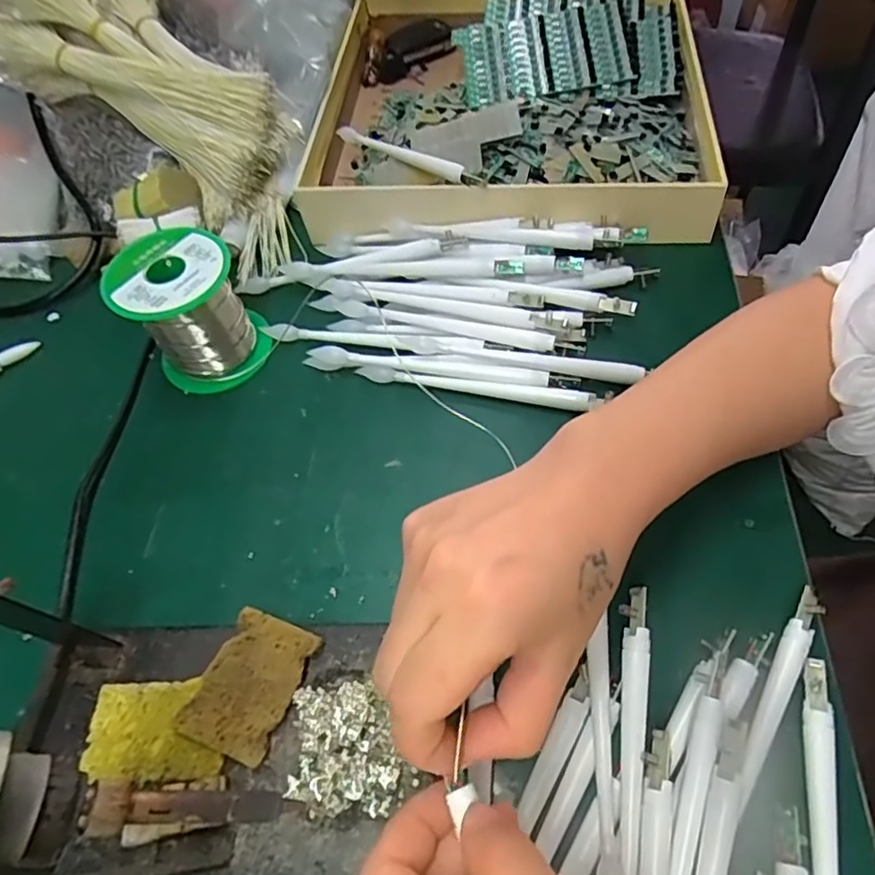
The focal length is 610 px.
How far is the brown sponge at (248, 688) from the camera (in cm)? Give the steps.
Opposite edges: (281, 619), (214, 750)
Actual span: about 6.5 cm
Span in the image = sqrt((281 - 214)^2 + (750 - 619)^2) = 147 px
Depth = focal length * actual span / span in the image = 610 * 6.5 / 147 = 27.0 cm
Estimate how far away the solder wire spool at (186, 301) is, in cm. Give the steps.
Opposite edges: (135, 240), (250, 378)
Actual span: about 10.6 cm
Span in the image = sqrt((250 - 135)^2 + (378 - 240)^2) = 180 px
Depth = focal length * actual span / span in the image = 610 * 10.6 / 180 = 35.9 cm
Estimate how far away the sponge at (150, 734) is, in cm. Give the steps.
Opposite edges: (80, 759), (223, 759)
Actual span: about 6.2 cm
Span in the image = 223 - 80 = 143 px
Depth = focal length * actual span / span in the image = 610 * 6.2 / 143 = 26.4 cm
